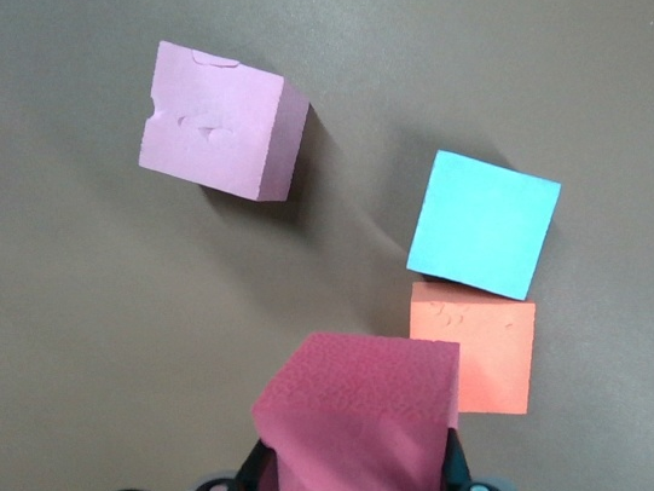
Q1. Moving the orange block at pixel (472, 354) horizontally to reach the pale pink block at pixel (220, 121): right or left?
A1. left

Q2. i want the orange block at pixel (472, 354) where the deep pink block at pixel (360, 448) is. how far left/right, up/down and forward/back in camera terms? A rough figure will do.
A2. left by 5cm, down by 1cm, back by 11cm

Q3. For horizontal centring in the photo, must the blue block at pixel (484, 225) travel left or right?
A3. left

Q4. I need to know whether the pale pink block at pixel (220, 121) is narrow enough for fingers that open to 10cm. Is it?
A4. yes

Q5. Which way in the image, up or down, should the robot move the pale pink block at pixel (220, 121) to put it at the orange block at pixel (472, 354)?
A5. down

